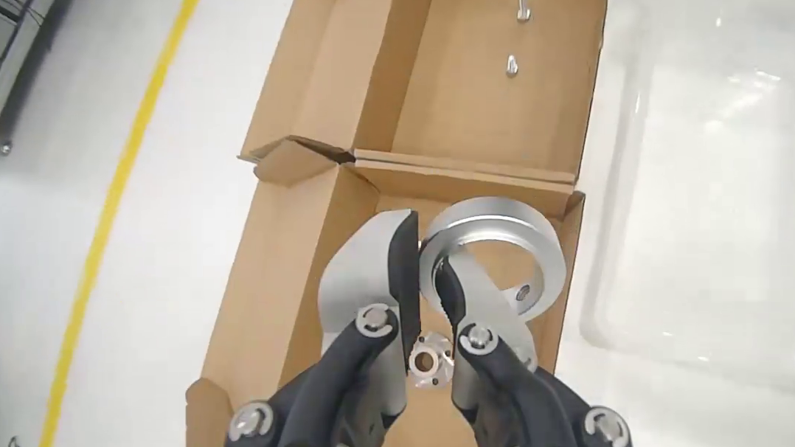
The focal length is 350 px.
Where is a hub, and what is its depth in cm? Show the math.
Location: (426, 364)
Edges: (431, 333), (431, 387)
Size in the image = 387 - 333 = 54 px
True size ≈ 5.2 cm
Depth = focal length * true size / size in the image = 350 * 5.2 / 54 = 33.7 cm
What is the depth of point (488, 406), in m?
0.085
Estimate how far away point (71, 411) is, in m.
1.340
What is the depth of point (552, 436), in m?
0.068
